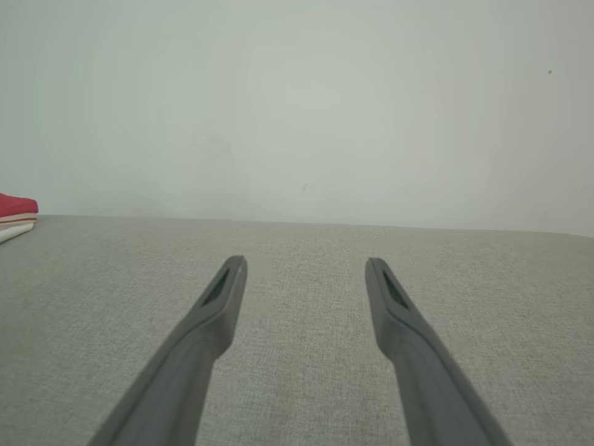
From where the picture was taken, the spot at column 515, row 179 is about 20.9 inches away.
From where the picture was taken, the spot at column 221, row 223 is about 18.5 inches away.
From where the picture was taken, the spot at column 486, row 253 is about 13.3 inches away.
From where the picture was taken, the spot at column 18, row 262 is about 15.5 inches away.
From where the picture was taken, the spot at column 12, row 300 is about 12.3 inches away.
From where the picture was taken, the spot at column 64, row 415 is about 7.5 inches away.
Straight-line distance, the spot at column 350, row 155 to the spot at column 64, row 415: 20.4 inches.
